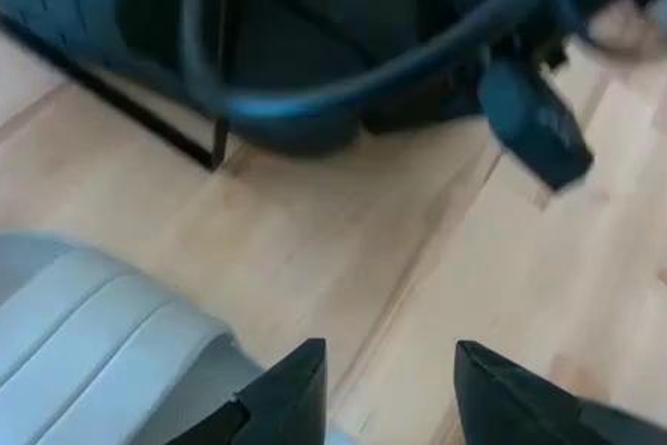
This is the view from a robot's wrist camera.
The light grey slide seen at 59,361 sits 17.2 centimeters from the camera.
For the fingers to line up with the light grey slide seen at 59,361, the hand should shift 11.3 centimeters left.
